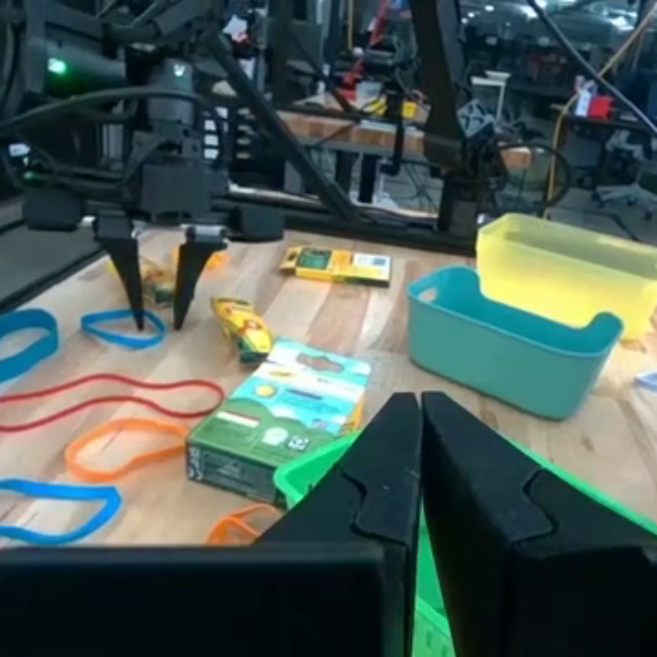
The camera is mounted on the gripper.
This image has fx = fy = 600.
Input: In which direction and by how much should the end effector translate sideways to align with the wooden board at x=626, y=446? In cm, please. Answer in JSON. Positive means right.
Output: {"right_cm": 16.4}
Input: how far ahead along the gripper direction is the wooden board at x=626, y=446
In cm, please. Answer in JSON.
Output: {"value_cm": 26.0}
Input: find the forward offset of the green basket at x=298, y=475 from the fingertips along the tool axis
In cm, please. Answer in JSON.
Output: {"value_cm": 12.6}
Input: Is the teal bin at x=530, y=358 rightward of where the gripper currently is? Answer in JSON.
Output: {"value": true}
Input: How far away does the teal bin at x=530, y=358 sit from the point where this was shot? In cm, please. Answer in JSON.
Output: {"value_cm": 41.1}
